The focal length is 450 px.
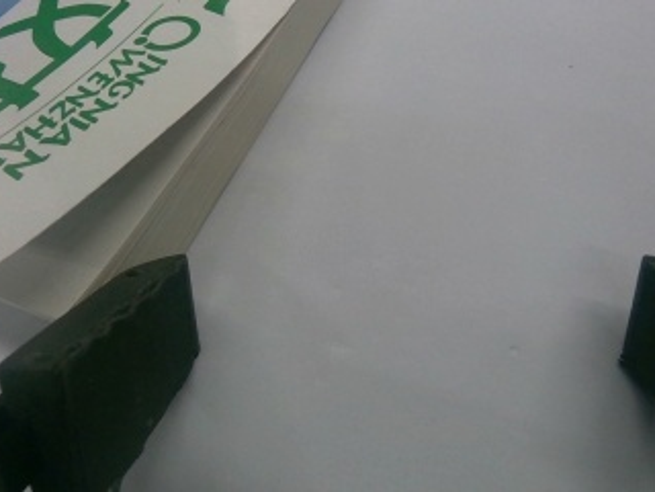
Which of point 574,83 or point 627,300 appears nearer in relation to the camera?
point 627,300

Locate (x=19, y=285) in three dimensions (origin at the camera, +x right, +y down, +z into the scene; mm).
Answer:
(-61, 8, 94)

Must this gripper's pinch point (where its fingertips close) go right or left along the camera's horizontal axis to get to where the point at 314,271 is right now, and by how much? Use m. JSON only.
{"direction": "left", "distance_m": 0.023}

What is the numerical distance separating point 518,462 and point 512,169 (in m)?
0.069

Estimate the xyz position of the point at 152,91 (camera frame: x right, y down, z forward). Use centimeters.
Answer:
(-3.9, -3.5, 10.4)

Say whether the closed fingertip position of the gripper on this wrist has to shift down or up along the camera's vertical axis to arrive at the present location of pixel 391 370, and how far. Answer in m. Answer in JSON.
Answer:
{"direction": "down", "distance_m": 0.020}

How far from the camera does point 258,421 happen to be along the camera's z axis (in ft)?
0.303

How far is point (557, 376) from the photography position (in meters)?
0.089

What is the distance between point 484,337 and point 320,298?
0.123 feet

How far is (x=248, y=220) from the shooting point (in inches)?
4.55

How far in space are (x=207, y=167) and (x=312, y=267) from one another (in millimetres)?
36

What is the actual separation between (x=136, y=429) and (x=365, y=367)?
0.045 metres

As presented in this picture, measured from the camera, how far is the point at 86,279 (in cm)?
9.1

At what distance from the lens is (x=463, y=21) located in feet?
0.453

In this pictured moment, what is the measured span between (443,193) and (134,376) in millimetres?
79

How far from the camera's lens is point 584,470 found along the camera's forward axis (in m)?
0.081

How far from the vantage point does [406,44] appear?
5.36 inches

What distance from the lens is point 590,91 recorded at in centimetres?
12.1

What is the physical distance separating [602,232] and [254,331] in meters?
0.087

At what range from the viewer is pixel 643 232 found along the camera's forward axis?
4.05 inches

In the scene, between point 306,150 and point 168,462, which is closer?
point 168,462

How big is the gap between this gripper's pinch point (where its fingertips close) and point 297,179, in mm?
37

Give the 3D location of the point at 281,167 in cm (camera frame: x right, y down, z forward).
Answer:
(-1.2, -2.1, 12.2)

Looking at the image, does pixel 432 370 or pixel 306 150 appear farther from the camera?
pixel 306 150

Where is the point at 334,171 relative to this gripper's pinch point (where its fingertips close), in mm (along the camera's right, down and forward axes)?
(-17, -26, 8)
